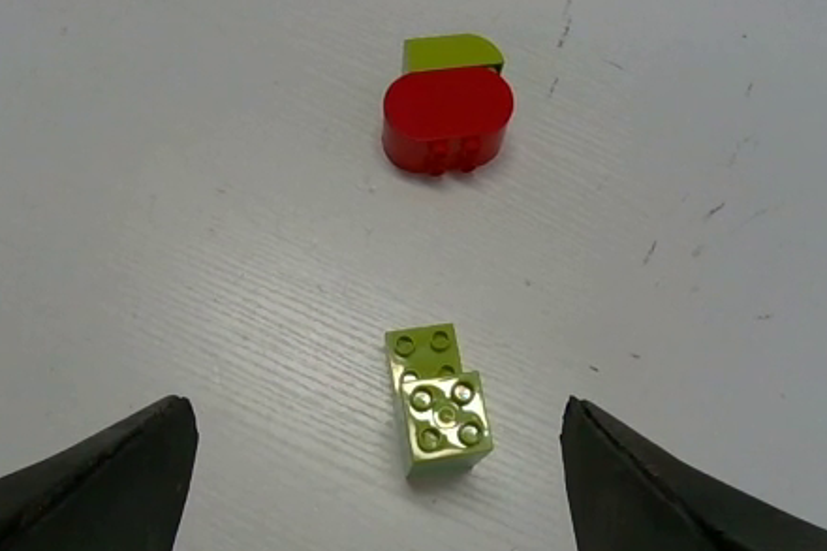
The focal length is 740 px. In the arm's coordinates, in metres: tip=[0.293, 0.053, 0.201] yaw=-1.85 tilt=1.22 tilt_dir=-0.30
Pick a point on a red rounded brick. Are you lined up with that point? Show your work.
Red rounded brick: at (448, 121)
Going straight down, the gripper lands at: (368, 511)
Error right in the picture ~ 0.033 m
Error up in the picture ~ 0.178 m
Picture right, in the arm's axes = (cos(yaw), sin(yaw)) = (cos(-1.85), sin(-1.85)) = (-0.276, -0.961)
Picture up, in the arm's axes = (-sin(yaw), cos(yaw)) = (0.961, -0.276)
Move = error right * picture right + error up * picture up = 0.033 * (-0.276, -0.961) + 0.178 * (0.961, -0.276) = (0.162, -0.081) m
Target = tip + move = (0.293, 0.053) + (0.162, -0.081) = (0.455, -0.028) m
Length of the move = sqrt(0.162**2 + (-0.081)**2) = 0.181 m
Lined up (within 0.02 m)? 0.181 >= 0.02, so no
